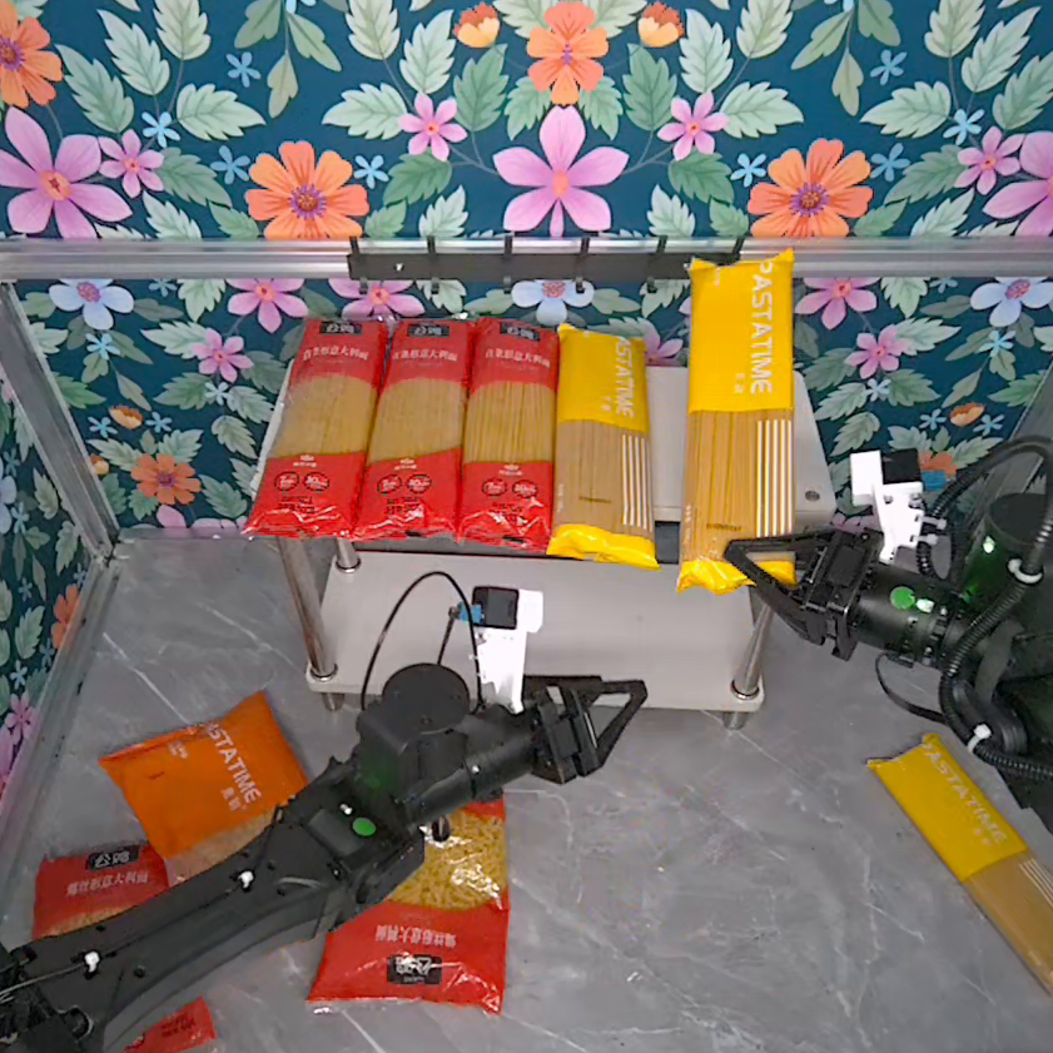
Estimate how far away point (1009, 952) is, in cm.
87.6
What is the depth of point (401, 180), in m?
0.901
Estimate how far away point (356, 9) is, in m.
0.781
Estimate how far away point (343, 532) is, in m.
0.733
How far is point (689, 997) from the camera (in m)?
0.861
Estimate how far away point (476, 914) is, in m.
0.893
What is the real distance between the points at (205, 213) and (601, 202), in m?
0.398
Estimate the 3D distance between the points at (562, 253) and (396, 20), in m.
0.258
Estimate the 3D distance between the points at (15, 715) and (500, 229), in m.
0.782
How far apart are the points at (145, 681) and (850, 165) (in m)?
0.937
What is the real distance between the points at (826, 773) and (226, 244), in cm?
85.4
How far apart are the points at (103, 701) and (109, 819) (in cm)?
16.4
